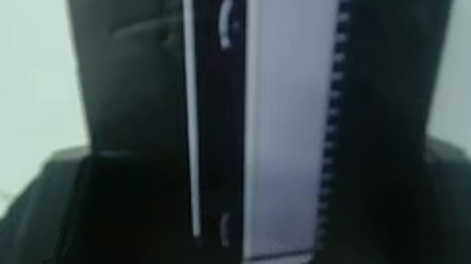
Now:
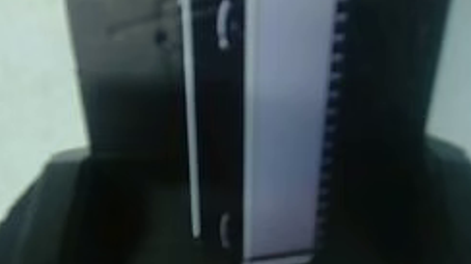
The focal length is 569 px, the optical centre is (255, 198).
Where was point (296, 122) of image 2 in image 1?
moved
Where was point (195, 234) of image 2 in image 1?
moved
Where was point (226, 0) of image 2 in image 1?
moved
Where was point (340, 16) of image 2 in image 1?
moved
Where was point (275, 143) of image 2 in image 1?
moved
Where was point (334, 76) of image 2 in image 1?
moved
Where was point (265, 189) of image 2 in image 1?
moved
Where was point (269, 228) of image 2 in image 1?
moved
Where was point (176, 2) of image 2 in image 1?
moved
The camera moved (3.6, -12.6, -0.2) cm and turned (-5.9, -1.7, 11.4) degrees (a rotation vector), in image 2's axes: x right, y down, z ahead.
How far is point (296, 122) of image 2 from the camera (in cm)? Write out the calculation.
Match in image 1: it moved, so can't triangulate
Estimated depth ≈ 8.9 cm
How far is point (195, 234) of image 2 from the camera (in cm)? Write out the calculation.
Match in image 1: it moved, so can't triangulate
Estimated depth ≈ 9.9 cm
